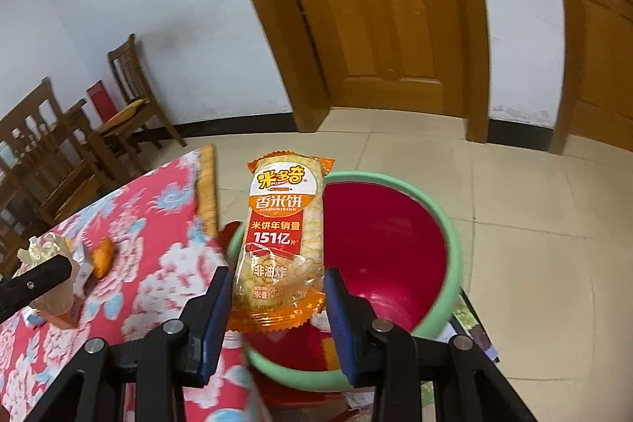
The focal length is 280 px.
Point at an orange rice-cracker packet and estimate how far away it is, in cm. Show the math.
Location: (281, 237)
Endpoints: (244, 239), (323, 248)
Size in the image = sqrt((323 - 244)^2 + (248 - 239)^2) = 80 px
Actual size: about 3.7 cm
Depth = focal length * actual size / size in the image = 280 * 3.7 / 80 = 12.9 cm
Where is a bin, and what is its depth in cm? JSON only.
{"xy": [384, 243], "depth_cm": 36.4}
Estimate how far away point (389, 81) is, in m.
1.252
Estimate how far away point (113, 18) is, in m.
1.373
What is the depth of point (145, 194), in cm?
42.3
